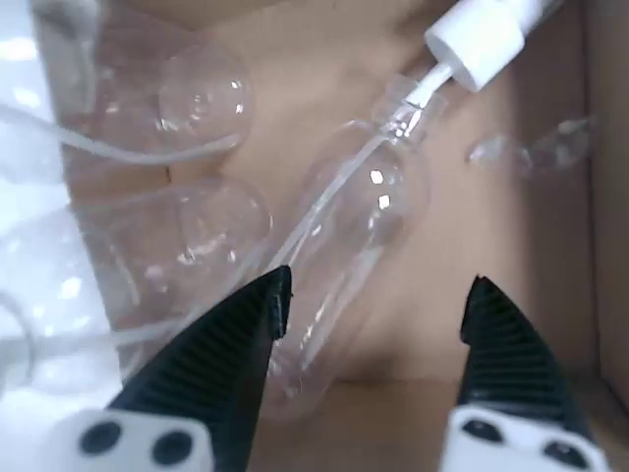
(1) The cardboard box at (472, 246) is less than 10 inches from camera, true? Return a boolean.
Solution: true
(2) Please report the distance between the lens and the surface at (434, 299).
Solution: 16.9 centimeters
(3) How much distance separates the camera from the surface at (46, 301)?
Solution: 20.4 centimeters
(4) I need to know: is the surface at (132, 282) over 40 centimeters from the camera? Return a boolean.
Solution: false
